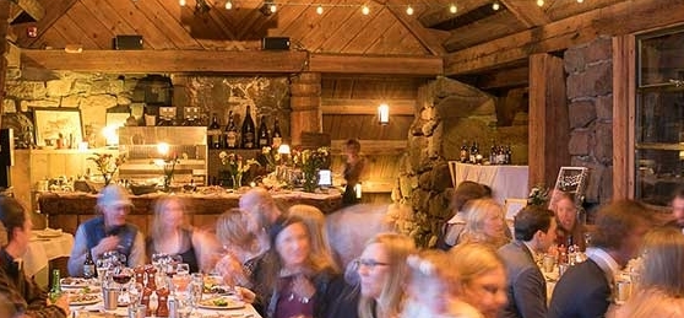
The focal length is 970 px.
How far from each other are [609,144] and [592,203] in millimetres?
687

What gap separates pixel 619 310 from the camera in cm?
378

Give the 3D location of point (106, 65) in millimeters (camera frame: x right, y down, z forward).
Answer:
(-3152, -1241, 12906)

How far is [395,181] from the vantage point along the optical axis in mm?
14962

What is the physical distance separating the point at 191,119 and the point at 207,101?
438mm

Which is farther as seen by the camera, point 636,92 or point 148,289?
point 636,92

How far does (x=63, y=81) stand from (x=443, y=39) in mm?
5368

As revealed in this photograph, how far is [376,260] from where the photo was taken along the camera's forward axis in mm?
3749

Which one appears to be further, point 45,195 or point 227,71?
point 227,71

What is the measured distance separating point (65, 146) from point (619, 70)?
7.60 meters

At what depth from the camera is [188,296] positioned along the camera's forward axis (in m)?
4.92

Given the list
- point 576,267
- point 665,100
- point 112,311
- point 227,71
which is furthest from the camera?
point 227,71

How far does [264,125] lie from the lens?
46.0ft

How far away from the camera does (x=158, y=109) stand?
13663mm

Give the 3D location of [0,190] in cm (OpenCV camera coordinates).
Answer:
(-383, 36, 1073)

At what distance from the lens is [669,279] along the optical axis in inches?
145

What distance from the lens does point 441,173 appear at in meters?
13.8

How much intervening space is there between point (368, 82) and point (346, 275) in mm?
10133

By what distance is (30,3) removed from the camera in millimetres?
11080

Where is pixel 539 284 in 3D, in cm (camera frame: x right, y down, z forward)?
(97, 62, 478)

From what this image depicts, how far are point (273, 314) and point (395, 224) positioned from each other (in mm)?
6734

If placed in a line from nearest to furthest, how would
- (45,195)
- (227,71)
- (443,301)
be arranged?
(443,301)
(45,195)
(227,71)

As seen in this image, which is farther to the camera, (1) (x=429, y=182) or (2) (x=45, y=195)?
(1) (x=429, y=182)
